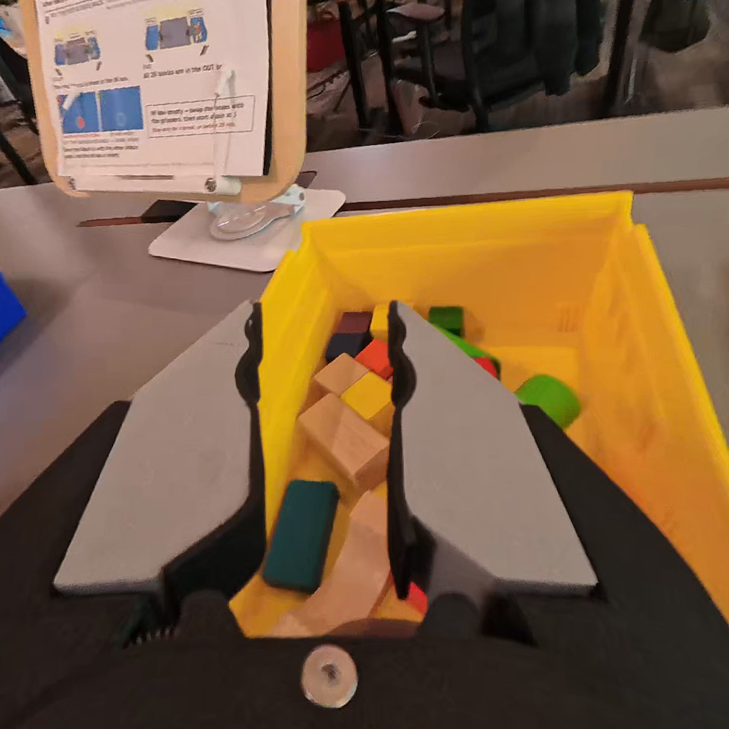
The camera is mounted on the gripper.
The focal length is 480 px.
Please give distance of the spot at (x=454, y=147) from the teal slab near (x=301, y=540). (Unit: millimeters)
531 mm
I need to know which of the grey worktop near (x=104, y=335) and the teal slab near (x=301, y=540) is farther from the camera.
the grey worktop
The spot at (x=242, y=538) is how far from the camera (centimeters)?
7.1 cm
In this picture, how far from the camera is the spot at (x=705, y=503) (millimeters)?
175 mm
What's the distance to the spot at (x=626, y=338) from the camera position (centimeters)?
26.9 cm
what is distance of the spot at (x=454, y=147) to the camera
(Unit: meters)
0.611 m
